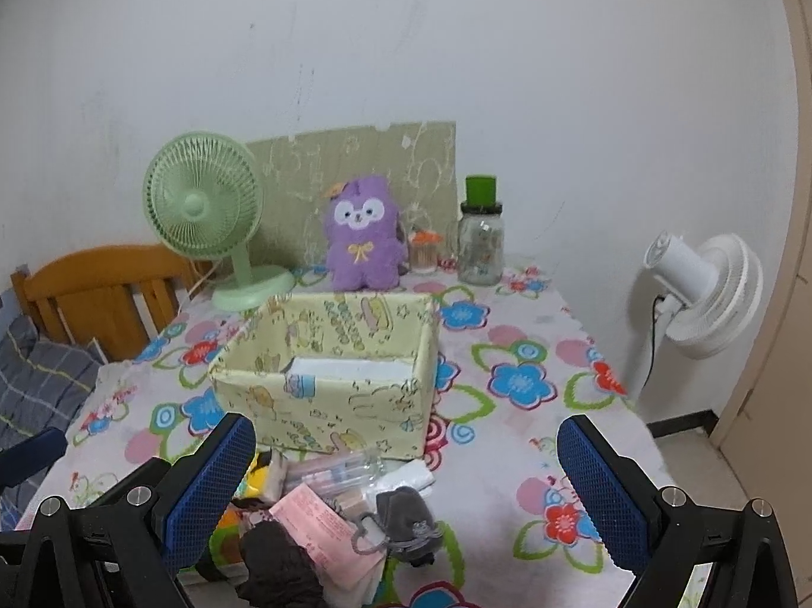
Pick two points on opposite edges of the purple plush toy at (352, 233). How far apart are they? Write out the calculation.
Real span ≈ 12.6 cm
Endpoints: (326, 235), (396, 231)
Apparent span = √((396 - 326)² + (235 - 231)²) = 70 px
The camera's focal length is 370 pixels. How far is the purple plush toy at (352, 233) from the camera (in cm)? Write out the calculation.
Distance from the camera = focal length × real span / apparent span = 370 × 12.6 / 70 = 66.6 cm
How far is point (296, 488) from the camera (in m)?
0.259
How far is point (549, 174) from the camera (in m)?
0.663
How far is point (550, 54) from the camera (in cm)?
54.2
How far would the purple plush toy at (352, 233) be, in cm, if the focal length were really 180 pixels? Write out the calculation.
Distance from the camera = focal length × real span / apparent span = 180 × 12.6 / 70 = 32.4 cm
